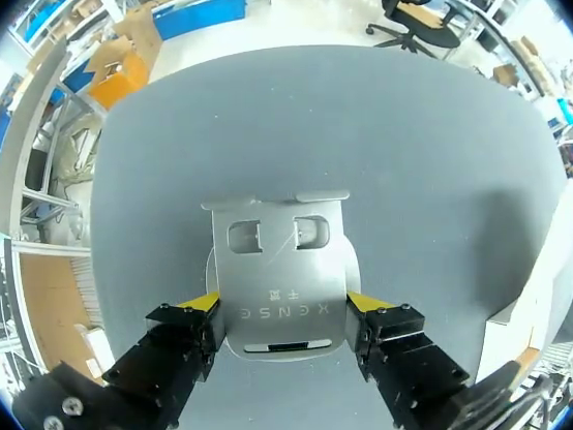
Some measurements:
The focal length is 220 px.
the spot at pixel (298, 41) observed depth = 116.3 centimetres
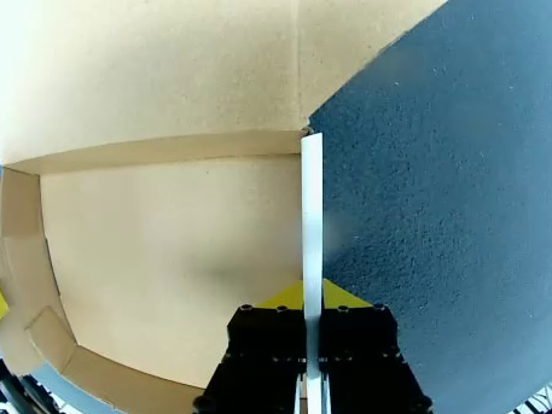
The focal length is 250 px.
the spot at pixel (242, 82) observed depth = 9.7 centimetres
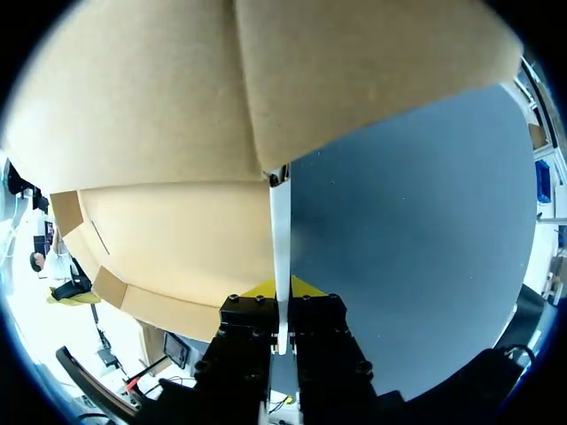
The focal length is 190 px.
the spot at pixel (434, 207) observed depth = 15.9 centimetres
